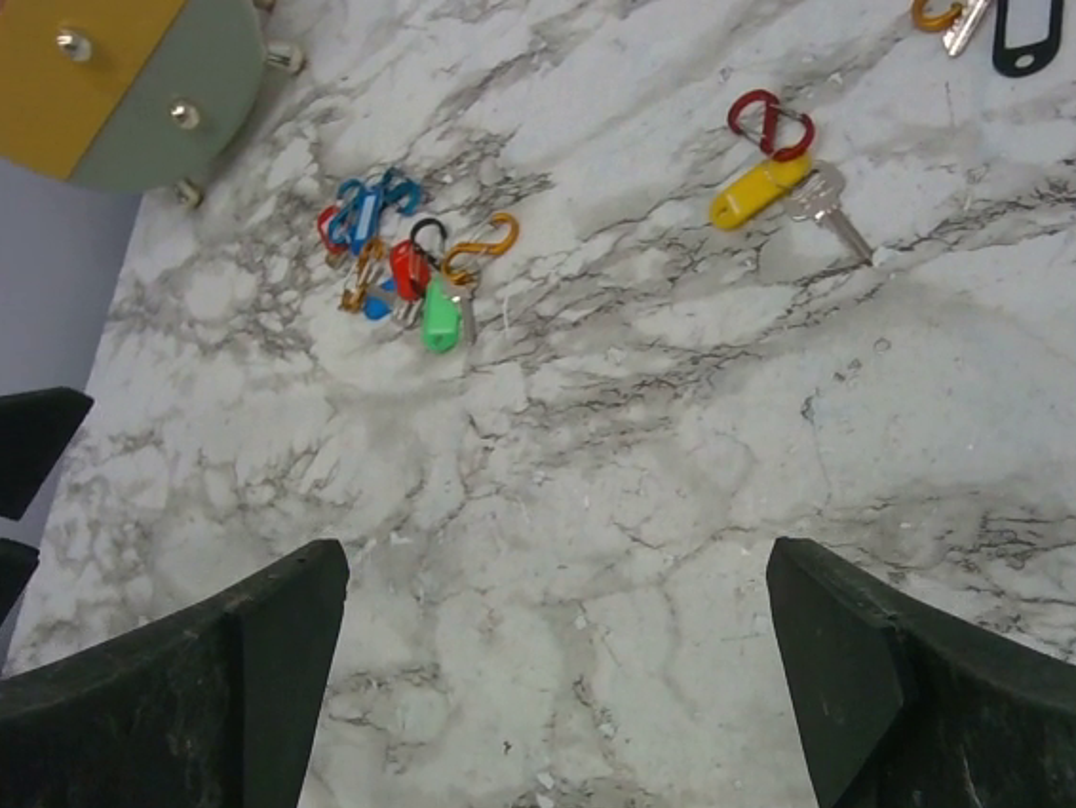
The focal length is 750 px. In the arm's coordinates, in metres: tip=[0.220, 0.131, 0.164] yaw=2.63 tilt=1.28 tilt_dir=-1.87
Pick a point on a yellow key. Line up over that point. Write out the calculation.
Yellow key: at (770, 179)
Where the gripper would land: (814, 621)
Error right in the image ≈ 0.005 m (as if seen from straight overhead; perspective puts the point's pixel left of the landing spot)
Error up in the image ≈ 0.186 m
Image right, in the arm's axes = (cos(yaw), sin(yaw)) = (cos(2.63), sin(2.63)) = (-0.872, 0.490)
Image up, in the arm's axes = (-sin(yaw), cos(yaw)) = (-0.490, -0.872)
Move = error right × image right + error up × image up = 0.005 × (-0.872, 0.490) + 0.186 × (-0.490, -0.872) = (-0.096, -0.160) m
Goal = tip + move = (0.220, 0.131) + (-0.096, -0.160) = (0.124, -0.029) m
Distance to move = √((-0.096)² + (-0.160)²) = 0.187 m
Already lined up (within 0.02 m)? 0.187 ≥ 0.02, so no
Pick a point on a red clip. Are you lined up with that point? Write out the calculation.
Red clip: at (759, 96)
Where the gripper would land: (814, 621)
Error right in the image ≈ 0.003 m
Error up in the image ≈ 0.233 m
Image right, in the arm's axes = (cos(yaw), sin(yaw)) = (cos(2.63), sin(2.63)) = (-0.872, 0.490)
Image up, in the arm's axes = (-sin(yaw), cos(yaw)) = (-0.490, -0.872)
Move = error right × image right + error up × image up = 0.003 × (-0.872, 0.490) + 0.233 × (-0.490, -0.872) = (-0.117, -0.202) m
Goal = tip + move = (0.220, 0.131) + (-0.117, -0.202) = (0.103, -0.071) m
Distance to move = √((-0.117)² + (-0.202)²) = 0.233 m
Lined up (within 0.02 m)? 0.233 ≥ 0.02, so no
